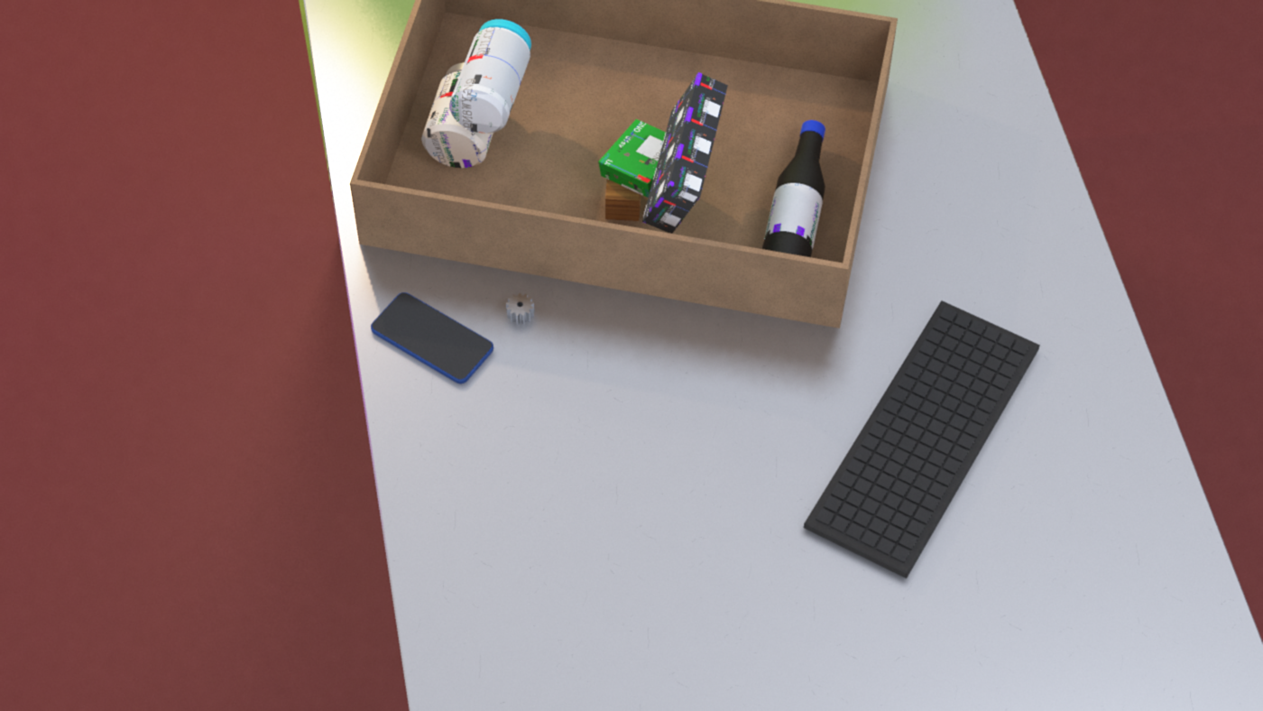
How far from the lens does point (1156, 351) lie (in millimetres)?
3660

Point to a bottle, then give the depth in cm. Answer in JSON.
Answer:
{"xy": [798, 197], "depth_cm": 273.3}

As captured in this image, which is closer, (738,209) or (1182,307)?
(738,209)

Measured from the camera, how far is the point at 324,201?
12.557ft

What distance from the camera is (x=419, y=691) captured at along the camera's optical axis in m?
2.430

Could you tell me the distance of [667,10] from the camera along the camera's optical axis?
2.887 m

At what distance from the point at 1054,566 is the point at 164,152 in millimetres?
1964

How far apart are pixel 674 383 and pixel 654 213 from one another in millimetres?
202

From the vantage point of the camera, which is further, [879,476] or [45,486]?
[45,486]

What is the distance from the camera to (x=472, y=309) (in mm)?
2715

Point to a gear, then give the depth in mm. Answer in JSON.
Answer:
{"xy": [520, 309], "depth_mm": 2692}

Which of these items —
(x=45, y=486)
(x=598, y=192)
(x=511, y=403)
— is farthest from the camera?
(x=45, y=486)

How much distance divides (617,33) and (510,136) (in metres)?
0.214

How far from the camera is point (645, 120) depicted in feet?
9.442

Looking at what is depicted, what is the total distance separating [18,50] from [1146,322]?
79.94 inches

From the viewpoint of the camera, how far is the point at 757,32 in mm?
2886

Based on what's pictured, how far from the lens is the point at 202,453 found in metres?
3.545

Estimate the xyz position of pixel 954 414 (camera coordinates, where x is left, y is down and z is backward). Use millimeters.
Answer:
(-376, 69, -2616)

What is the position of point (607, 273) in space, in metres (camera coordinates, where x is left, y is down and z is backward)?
(0.029, -0.099, -2.710)
